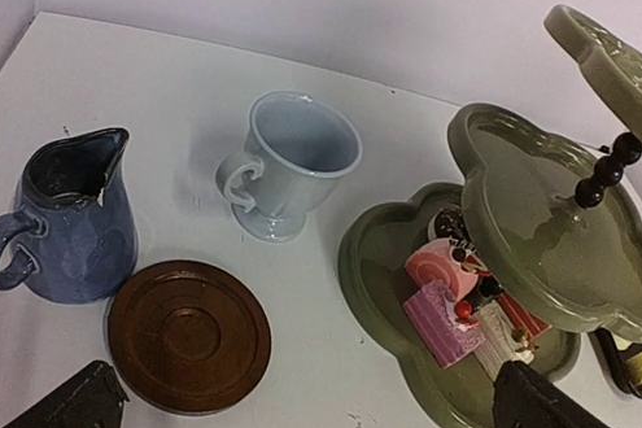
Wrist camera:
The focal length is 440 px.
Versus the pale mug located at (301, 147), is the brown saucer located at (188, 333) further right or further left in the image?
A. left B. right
A. left

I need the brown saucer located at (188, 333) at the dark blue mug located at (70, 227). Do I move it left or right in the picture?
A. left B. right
A. left

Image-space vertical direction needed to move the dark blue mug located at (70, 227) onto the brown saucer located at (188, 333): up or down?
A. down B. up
A. down

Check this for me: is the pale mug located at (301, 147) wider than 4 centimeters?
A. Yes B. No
A. Yes

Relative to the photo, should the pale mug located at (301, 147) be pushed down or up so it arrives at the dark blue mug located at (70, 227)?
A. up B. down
B. down

